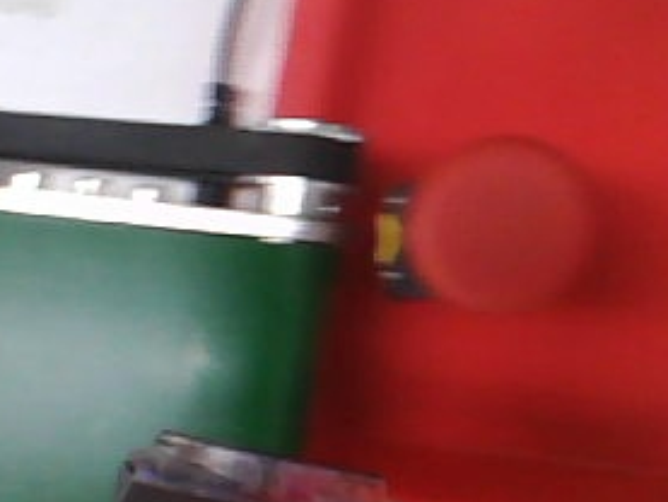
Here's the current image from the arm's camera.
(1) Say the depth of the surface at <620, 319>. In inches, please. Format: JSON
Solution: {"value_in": 13.1}
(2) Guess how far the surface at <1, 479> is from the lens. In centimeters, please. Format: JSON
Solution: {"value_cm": 25.7}
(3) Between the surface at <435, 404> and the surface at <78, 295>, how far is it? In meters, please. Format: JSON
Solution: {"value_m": 0.113}
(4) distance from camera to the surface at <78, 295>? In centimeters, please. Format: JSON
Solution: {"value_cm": 25.9}
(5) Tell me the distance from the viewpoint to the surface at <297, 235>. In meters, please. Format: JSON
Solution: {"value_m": 0.262}
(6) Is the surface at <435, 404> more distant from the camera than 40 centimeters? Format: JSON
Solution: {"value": false}
